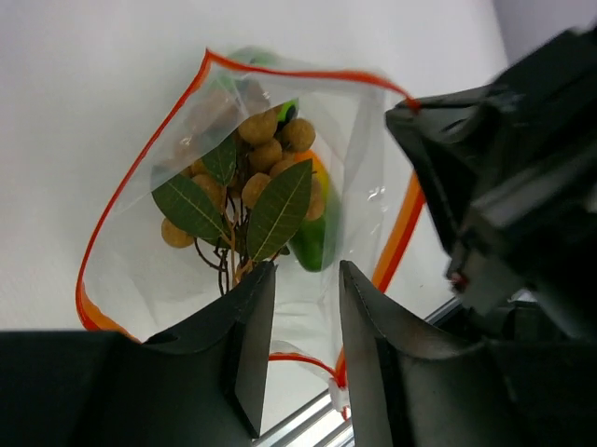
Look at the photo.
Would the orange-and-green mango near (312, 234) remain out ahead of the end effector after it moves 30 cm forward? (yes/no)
no

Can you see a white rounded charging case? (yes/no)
no

